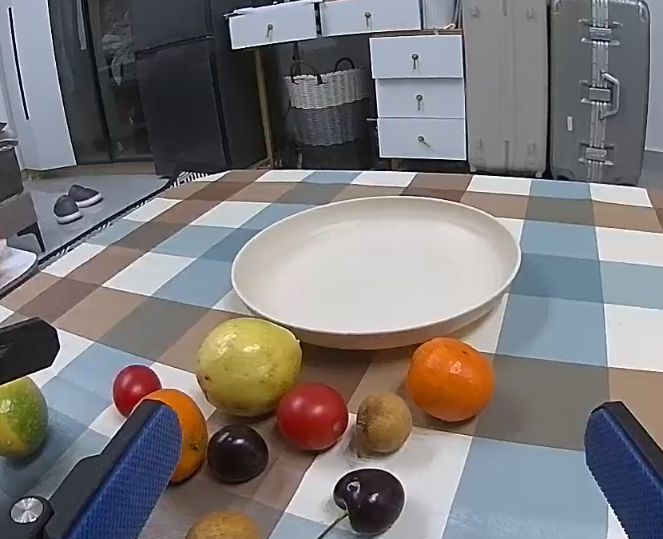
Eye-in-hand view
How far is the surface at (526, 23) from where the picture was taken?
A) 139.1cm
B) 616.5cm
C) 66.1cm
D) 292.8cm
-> A) 139.1cm
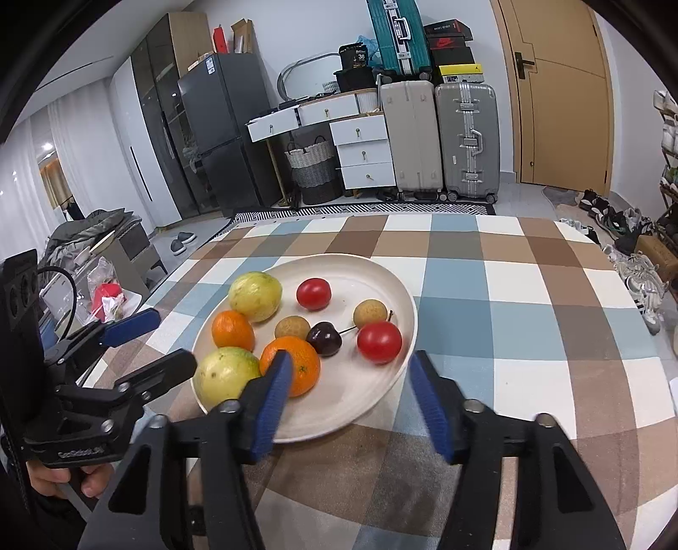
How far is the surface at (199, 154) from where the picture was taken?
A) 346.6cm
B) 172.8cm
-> B) 172.8cm
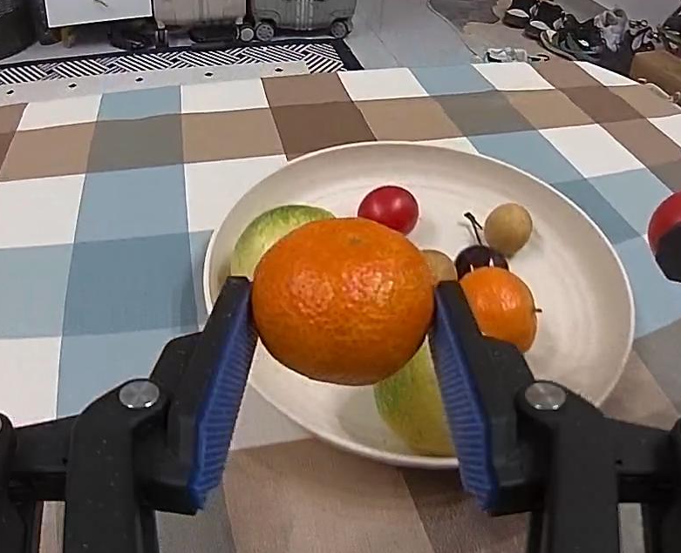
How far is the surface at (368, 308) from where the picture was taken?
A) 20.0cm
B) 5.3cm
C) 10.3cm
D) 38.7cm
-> C) 10.3cm
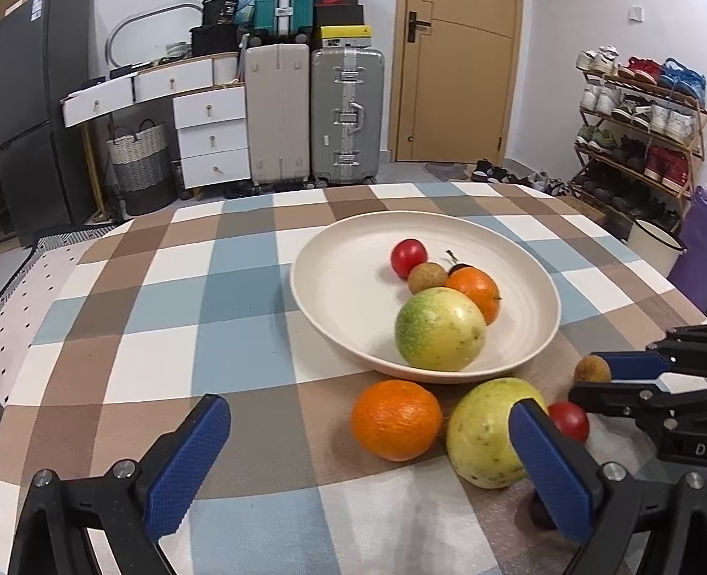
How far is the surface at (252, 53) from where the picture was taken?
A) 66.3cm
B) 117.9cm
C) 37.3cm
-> B) 117.9cm
